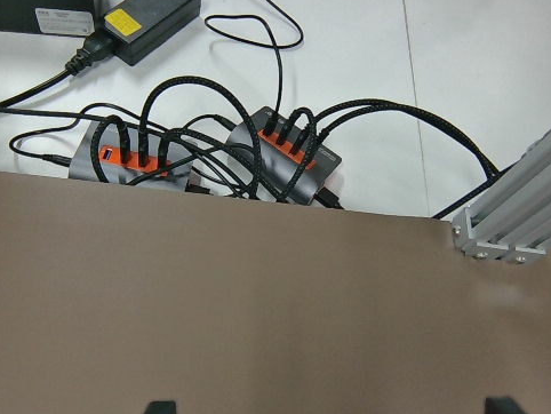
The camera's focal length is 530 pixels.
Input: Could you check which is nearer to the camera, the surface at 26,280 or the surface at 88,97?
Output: The surface at 26,280.
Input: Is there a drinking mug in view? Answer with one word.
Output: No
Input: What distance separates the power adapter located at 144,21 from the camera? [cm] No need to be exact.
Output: About 51 cm.
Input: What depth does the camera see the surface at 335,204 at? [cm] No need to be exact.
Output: About 47 cm.
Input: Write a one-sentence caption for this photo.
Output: Black cables plugged into two grey hubs with orange ports lie tangled behind a brown panel.
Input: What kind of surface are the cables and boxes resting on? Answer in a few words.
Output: A smooth white surface
